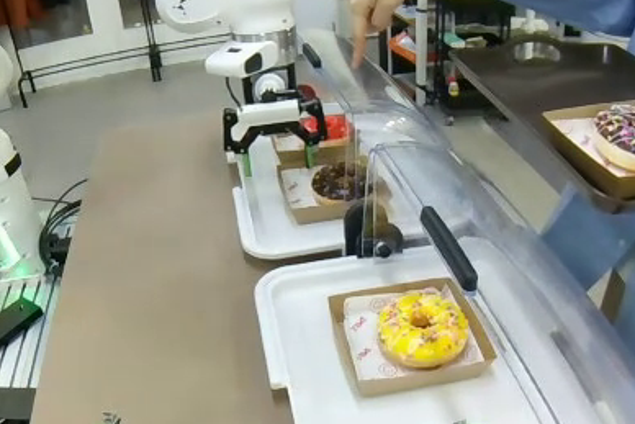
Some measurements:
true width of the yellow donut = 9.2 centimetres
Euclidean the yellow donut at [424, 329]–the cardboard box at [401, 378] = 6.0 centimetres
